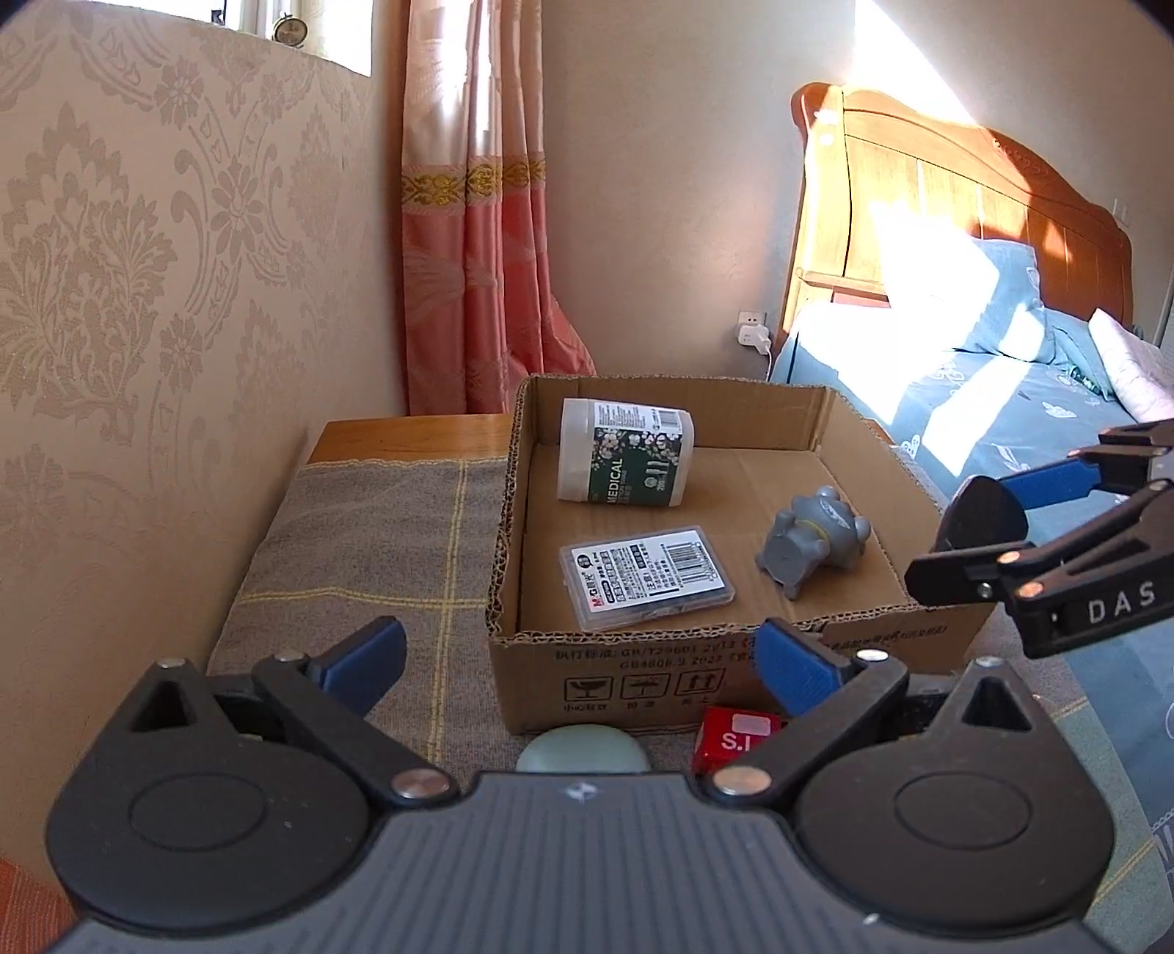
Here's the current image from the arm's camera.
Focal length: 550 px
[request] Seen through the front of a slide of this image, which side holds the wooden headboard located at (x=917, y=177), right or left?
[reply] right
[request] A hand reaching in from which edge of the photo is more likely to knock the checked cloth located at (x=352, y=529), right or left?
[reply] left
